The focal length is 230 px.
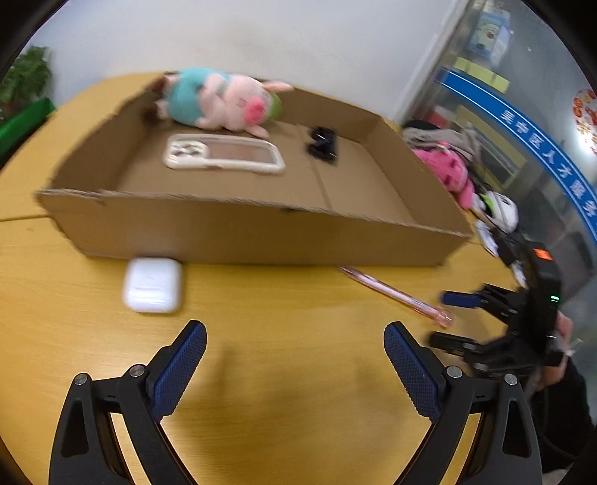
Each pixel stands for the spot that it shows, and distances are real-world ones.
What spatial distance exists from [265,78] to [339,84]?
313mm

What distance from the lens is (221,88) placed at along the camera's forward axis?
0.804 feet

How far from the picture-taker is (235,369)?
0.466 feet

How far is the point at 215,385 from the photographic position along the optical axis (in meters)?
0.131

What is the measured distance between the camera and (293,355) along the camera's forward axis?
0.532 feet

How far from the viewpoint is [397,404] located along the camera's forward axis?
157mm

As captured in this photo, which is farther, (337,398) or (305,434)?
(337,398)

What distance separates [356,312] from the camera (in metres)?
0.203

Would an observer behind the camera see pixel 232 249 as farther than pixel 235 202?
Yes

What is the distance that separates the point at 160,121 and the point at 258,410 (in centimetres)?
40.9

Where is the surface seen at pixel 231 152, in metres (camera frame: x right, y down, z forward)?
(-0.085, -0.140, 0.275)

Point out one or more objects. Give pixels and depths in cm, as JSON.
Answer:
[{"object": "shallow cardboard box", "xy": [239, 231], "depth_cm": 14.4}, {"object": "white earbud case", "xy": [153, 285], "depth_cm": 13.6}, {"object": "plush pig", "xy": [220, 103], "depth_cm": 25.6}, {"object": "phone case", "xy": [224, 154], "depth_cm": 26.8}]

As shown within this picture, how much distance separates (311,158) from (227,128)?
14.0cm

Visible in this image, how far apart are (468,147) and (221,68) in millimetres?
903

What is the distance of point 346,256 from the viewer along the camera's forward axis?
0.205 metres

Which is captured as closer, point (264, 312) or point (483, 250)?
point (264, 312)

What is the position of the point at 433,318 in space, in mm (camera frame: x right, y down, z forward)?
(159, 70, 225)

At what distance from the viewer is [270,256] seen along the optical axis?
0.604 ft
